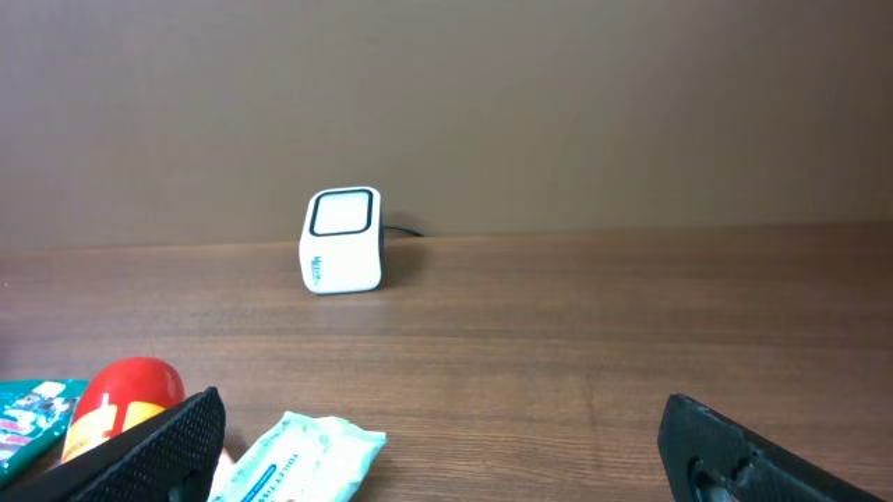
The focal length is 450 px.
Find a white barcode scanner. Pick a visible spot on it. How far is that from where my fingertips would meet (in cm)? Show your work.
Where the fingertips would meet: pixel (441, 415), depth ≈ 9.5 cm
White barcode scanner: pixel (342, 237), depth ≈ 50.8 cm
Forward = object depth - fingertip depth = 50.8 - 9.5 = 41.3 cm
Right of the fingertips ≈ -11.2 cm
Down from the fingertips ≈ -4.8 cm
Total distance = sqrt(forward^2 + right^2 + down^2) = sqrt(41.3^2 + (-11.2)^2 + (-4.8)^2) = 43.1 cm
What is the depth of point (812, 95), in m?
0.516
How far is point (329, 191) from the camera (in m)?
0.574
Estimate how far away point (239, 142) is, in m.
0.611
